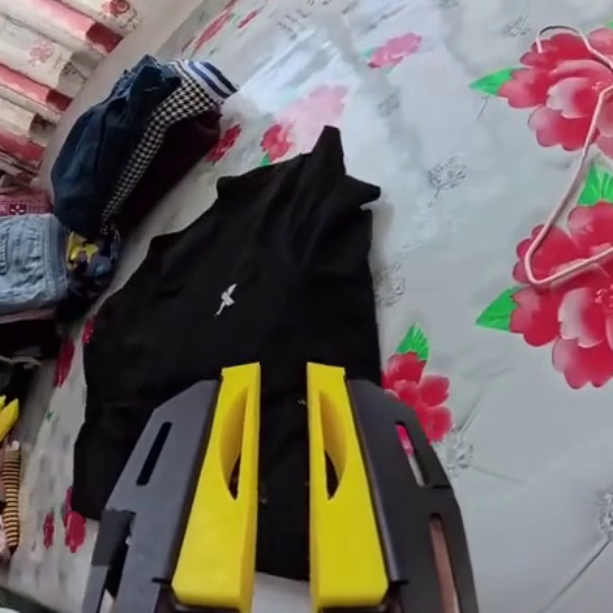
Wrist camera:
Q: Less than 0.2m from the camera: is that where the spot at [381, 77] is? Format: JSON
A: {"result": false}
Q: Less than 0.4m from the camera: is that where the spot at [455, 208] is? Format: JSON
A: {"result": true}
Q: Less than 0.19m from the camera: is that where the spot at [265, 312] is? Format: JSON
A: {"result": false}
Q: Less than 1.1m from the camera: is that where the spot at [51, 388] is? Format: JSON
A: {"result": true}
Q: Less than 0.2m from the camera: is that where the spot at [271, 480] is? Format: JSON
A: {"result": false}
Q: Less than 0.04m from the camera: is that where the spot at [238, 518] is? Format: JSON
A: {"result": false}
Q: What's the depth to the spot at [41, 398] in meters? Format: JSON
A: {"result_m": 0.849}
